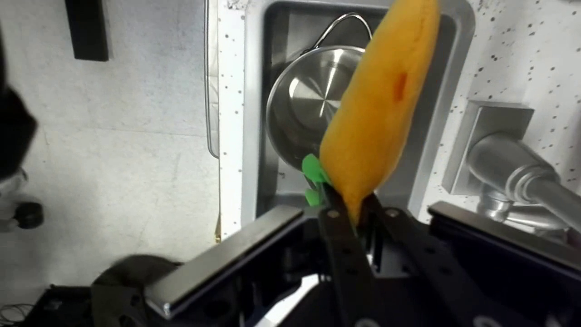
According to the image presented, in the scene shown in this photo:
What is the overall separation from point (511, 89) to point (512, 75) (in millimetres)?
13

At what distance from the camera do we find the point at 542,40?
274mm

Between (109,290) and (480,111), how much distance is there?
112.2cm

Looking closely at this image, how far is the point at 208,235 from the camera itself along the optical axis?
105.4 cm

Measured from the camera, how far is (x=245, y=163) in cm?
31.5

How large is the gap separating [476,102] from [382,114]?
0.681 ft

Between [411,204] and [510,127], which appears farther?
[411,204]

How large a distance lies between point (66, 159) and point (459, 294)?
3.489 feet

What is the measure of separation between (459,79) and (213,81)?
26.9 centimetres

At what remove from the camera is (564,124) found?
12.28 inches

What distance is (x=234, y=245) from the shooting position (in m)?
0.106

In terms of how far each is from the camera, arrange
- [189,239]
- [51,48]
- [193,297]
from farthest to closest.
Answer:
1. [189,239]
2. [51,48]
3. [193,297]

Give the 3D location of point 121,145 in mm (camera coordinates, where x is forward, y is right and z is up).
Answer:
(906, -458, 51)

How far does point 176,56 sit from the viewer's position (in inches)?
32.09

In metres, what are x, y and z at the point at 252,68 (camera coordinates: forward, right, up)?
(0.274, -0.031, 0.079)

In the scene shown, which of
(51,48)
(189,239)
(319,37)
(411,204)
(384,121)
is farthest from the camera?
(189,239)

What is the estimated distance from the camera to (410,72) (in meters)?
0.125

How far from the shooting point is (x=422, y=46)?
12.4 centimetres

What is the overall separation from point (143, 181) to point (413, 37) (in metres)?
0.960

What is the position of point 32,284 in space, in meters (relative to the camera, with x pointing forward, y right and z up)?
(1.125, -0.870, -0.409)

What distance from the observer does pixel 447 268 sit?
0.290ft

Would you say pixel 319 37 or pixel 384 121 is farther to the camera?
pixel 319 37

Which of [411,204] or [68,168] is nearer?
[411,204]
